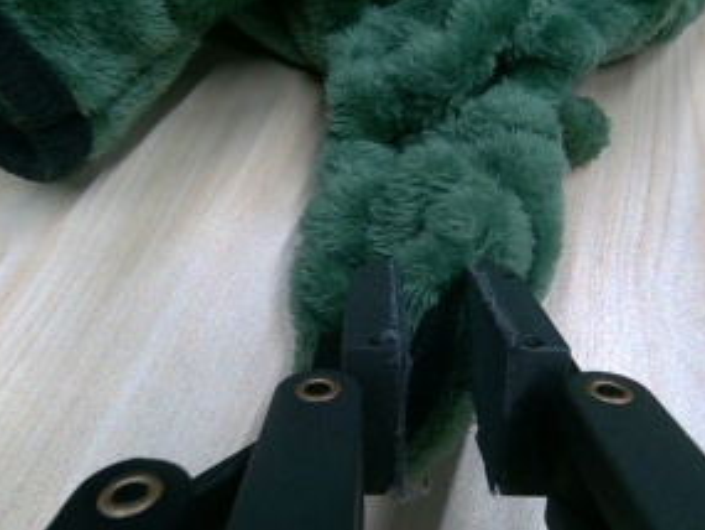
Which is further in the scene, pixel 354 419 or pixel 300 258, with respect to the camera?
pixel 300 258

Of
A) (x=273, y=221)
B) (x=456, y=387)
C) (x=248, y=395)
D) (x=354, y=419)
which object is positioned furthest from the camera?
(x=273, y=221)

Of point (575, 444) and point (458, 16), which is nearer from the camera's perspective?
point (575, 444)

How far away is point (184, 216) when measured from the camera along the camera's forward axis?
0.447 ft

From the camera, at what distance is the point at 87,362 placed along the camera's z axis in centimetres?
11.6

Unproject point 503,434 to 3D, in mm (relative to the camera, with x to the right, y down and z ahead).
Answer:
(20, 23, 70)

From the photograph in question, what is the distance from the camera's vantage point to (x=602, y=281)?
0.126 m

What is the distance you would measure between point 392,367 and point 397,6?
98 millimetres

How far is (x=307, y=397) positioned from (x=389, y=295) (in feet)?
0.072

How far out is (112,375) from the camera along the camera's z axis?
0.377 ft

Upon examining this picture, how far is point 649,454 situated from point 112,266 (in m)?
0.117

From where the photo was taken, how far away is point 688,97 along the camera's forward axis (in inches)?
6.35

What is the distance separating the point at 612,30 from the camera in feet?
0.380

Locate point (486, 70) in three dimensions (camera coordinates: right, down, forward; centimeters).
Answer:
(2.7, -3.9, 10.6)

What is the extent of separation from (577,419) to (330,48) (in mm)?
108

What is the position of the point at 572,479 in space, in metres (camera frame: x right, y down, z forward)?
(0.027, 0.026, 0.064)

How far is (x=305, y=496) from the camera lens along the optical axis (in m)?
0.051

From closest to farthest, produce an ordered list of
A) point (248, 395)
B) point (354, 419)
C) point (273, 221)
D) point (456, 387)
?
1. point (354, 419)
2. point (456, 387)
3. point (248, 395)
4. point (273, 221)

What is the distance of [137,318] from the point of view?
12.2 cm

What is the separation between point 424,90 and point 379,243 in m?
0.034

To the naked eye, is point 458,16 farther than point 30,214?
No

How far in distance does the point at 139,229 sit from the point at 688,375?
0.132 m

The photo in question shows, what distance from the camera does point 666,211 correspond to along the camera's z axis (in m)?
0.138
